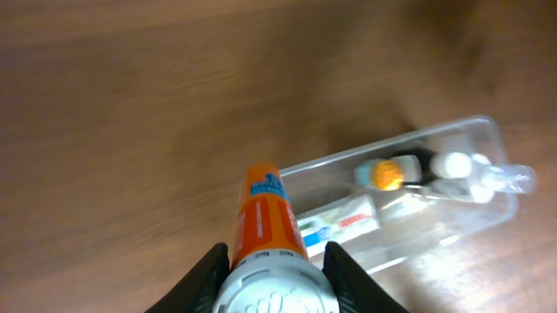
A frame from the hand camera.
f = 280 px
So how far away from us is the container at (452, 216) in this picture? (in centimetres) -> The container at (452, 216) sits about 43.8 centimetres away.
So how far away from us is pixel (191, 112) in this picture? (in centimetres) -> Pixel (191, 112) sits about 37.6 centimetres away.
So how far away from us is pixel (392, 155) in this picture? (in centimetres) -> Pixel (392, 155) sits about 42.6 centimetres away.
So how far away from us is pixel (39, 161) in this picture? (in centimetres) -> Pixel (39, 161) sits about 33.8 centimetres away.
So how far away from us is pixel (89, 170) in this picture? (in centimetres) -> Pixel (89, 170) sits about 34.7 centimetres away.
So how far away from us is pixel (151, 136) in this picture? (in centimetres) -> Pixel (151, 136) sits about 36.5 centimetres away.
